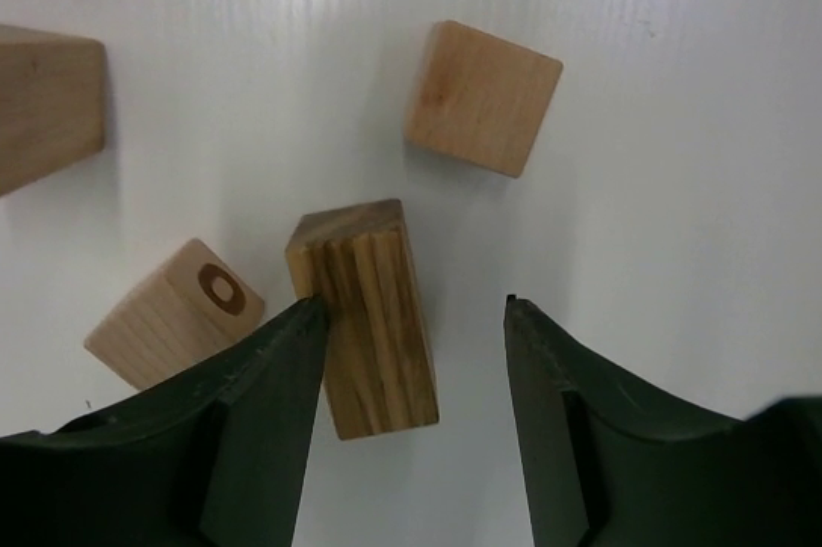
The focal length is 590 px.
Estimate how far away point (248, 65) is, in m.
0.158
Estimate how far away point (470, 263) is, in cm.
18.3
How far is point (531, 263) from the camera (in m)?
0.185
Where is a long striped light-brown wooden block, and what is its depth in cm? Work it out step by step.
Pixel: (361, 322)
Opposite edges: (340, 209), (382, 432)
Apparent size = √((382 - 340)² + (432 - 209)²) = 227 px
Physical size ≈ 6.3 cm
Distance from the camera = focal length · physical size / apparent size = 590 · 6.3 / 227 = 16.4 cm
